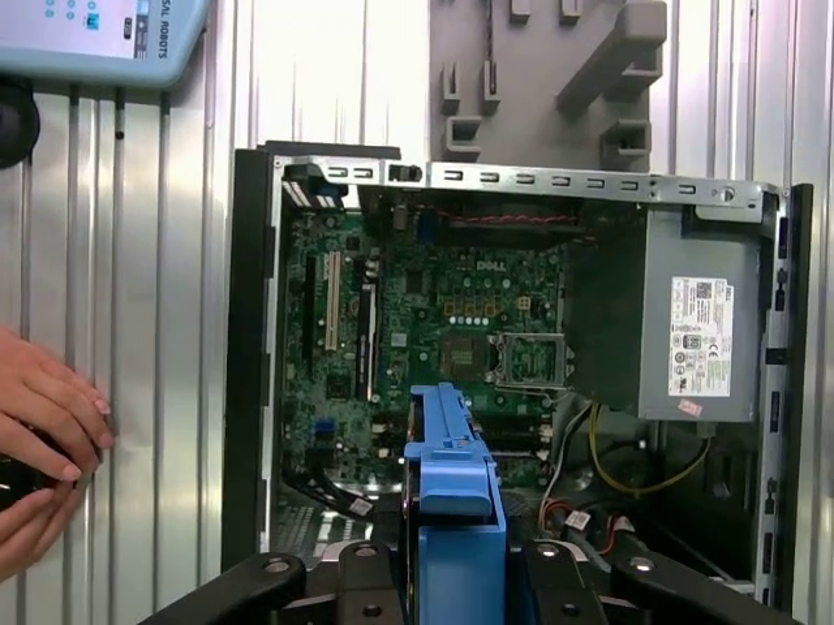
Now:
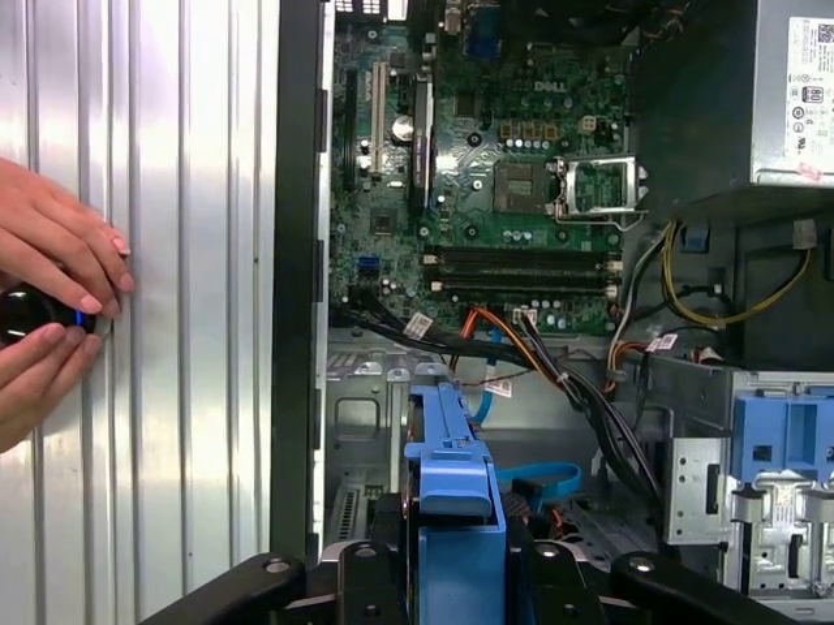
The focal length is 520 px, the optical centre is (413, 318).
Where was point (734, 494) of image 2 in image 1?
out of view
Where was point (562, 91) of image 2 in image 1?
[502, 270]
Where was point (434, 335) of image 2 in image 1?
[375, 514]
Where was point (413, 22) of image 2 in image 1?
[367, 213]
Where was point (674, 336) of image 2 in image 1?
[587, 516]
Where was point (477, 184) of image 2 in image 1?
[423, 355]
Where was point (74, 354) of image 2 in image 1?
[58, 512]
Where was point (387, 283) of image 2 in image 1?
[341, 446]
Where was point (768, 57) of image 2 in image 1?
[654, 311]
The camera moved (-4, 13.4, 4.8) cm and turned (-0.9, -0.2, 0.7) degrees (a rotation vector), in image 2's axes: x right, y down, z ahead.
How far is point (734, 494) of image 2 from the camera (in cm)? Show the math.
In image 1: out of view, so can't triangulate
Depth by eye ≈ 28.7 cm
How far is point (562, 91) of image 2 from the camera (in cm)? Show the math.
In image 1: (502, 270)
Lens distortion: small
Without the rotation = (502, 270) rotated by (0.9, 0.2, -0.7) degrees = (503, 261)
Disparity in y = 261 - 91 = 170 px
Pixels from centre = 261 - 318 = -57 px
Depth = (focal length * move down - pixels from centre * move ahead) / disparity = (520 * 13.4 - (-57) * 4.8) / 170 = (6968 - (-273.6)) / 170 = 7241.6 / 170 = 42.6 cm
